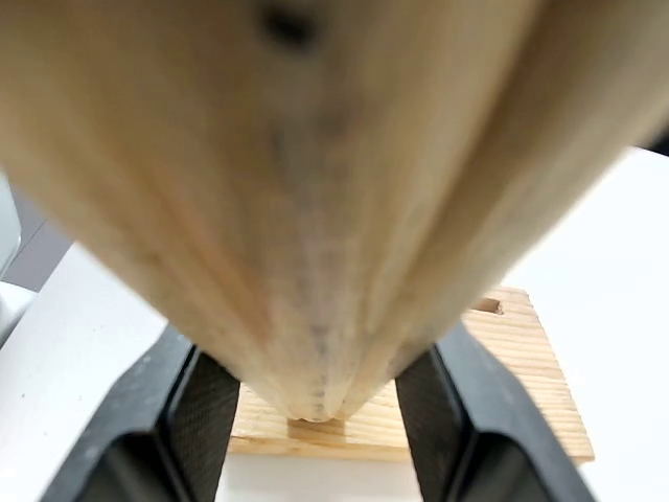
1. what depth is pixel (188,222) at
In cm, please.
4.2 cm
2. Distance from pixel (188,222) to pixel (367,370)? In cm, please.
5.0 cm
3. Tell me if pixel (40,431) is farther away than pixel (367,370). Answer yes or no.
yes
4. Pixel (627,328): how much farther than pixel (547,201)? In cm, please.
22.3 cm
5. Tell me the distance from the camera to pixel (387,366). In cm, please.
7.2 cm
6. Next, the distance between pixel (387,366) and pixel (627,328). In cm, please.
30.9 cm
7. Check whether the distance from the camera to pixel (66,95) is below 5.3 cm. Answer yes or no.
yes
